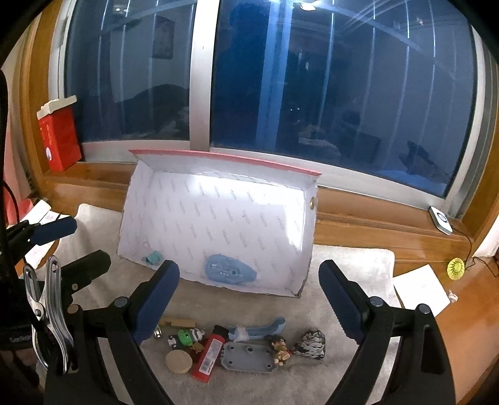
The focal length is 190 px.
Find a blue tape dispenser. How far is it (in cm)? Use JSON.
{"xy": [229, 273], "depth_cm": 26.2}
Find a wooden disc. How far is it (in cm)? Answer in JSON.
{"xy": [178, 361], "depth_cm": 15.1}
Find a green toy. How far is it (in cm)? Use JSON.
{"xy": [185, 337], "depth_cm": 18.2}
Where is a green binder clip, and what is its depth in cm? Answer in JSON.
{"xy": [153, 257], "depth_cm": 26.6}
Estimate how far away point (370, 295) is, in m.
0.249
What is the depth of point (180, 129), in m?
0.362
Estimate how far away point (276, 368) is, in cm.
16.3
